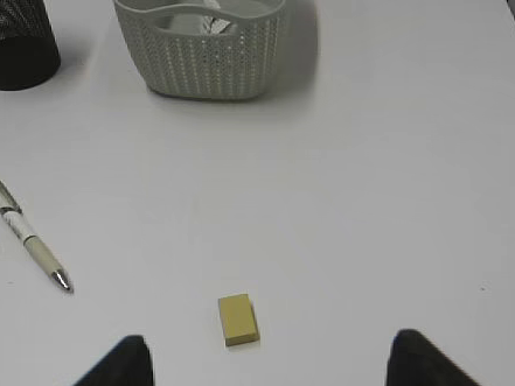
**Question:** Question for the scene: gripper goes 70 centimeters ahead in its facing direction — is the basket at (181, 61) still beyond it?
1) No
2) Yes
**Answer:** 1

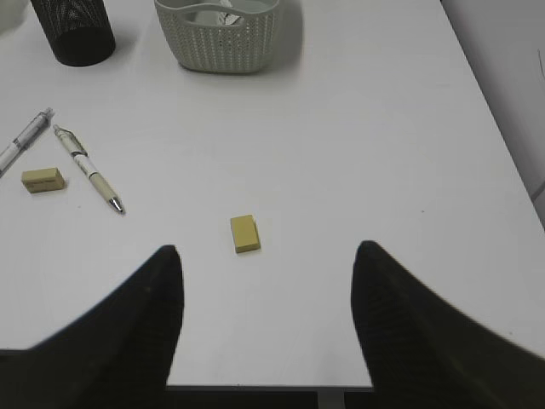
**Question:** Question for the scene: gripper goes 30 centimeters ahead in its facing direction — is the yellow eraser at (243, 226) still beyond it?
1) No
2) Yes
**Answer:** 1

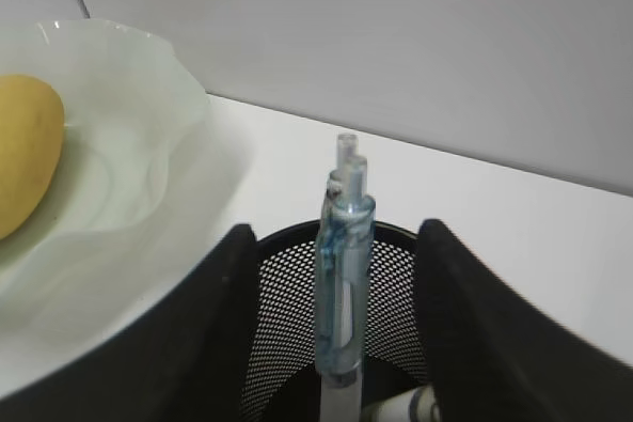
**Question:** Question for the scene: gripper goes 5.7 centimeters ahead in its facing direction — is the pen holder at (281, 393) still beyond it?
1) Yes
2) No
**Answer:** 2

